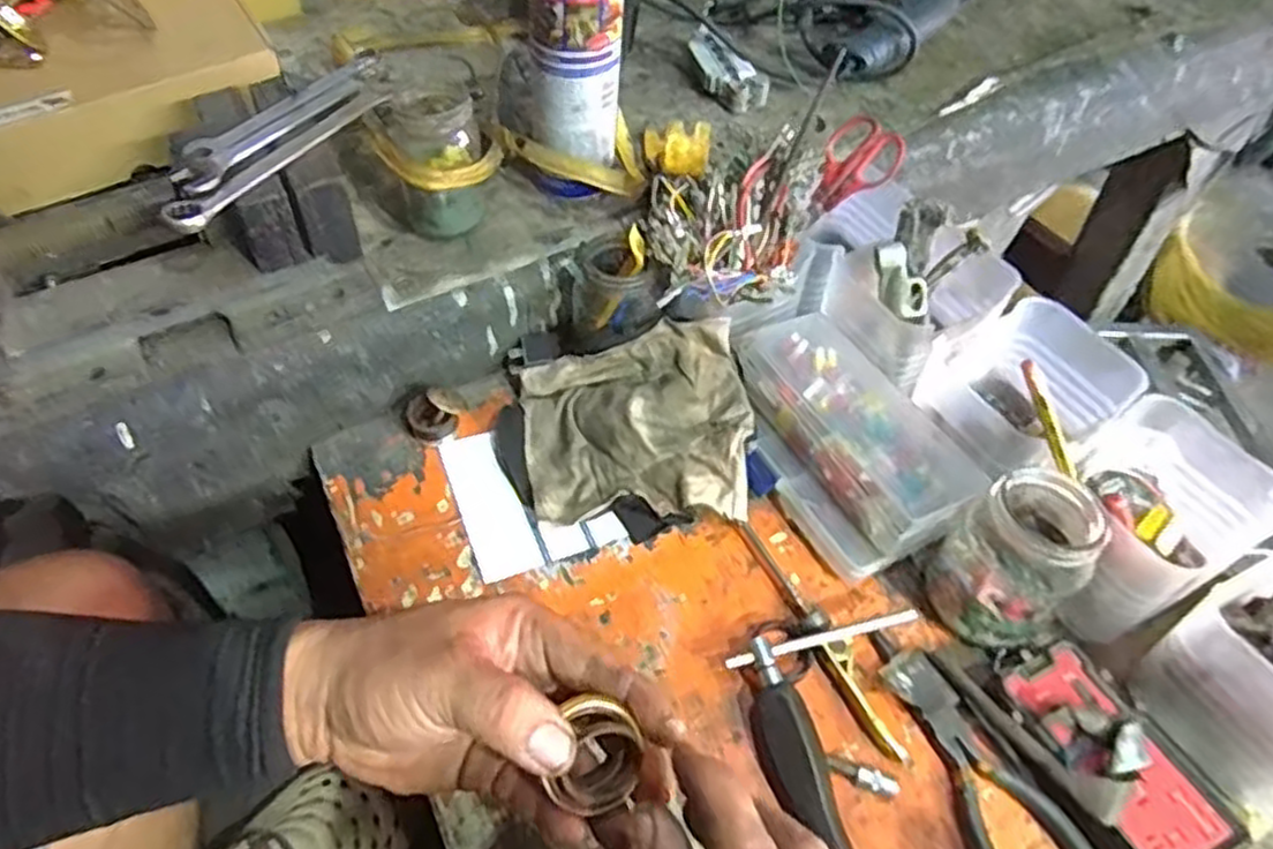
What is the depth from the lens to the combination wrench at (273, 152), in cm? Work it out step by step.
Edge pixels: (160, 218), (369, 71)
Real span across the line of sight ≈ 16.5 cm
Span in pixels = √((369 - 160)² + (218 - 71)²) = 256 px
Focal length ≈ 820 px
Distance = focal length · real span / span in pixels = 820 · 16.5 / 256 = 52.9 cm
